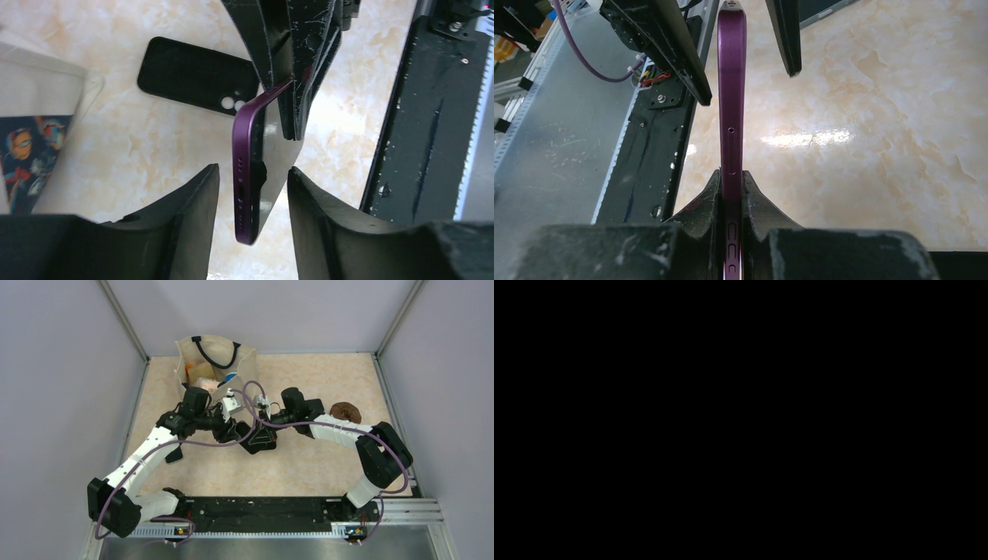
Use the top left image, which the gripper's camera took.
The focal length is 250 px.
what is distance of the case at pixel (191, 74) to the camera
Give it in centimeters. That's 32.9 cm.
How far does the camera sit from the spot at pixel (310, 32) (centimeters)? Looks like 11.9 cm.
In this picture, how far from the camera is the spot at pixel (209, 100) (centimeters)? 32.8 cm.
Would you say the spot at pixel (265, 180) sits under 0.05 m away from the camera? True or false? False
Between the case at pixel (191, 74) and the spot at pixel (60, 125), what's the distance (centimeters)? Roughly 15.7 cm.
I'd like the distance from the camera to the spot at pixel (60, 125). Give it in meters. It's roughly 0.262 m from the lens.
